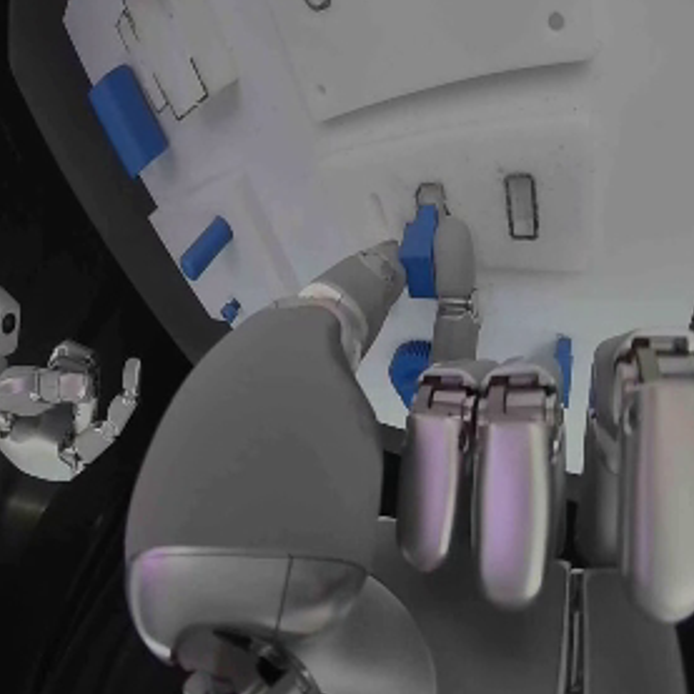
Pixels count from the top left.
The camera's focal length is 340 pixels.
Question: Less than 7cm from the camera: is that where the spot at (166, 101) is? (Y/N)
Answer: N.

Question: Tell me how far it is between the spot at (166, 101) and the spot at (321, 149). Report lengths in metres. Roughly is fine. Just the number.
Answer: 0.10

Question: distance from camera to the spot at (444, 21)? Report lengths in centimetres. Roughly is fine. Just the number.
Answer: 8

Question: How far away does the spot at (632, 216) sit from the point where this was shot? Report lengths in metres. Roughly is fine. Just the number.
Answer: 0.09

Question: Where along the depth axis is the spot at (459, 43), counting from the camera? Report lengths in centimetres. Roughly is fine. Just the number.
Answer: 9

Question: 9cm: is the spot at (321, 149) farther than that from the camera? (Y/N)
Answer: Y.

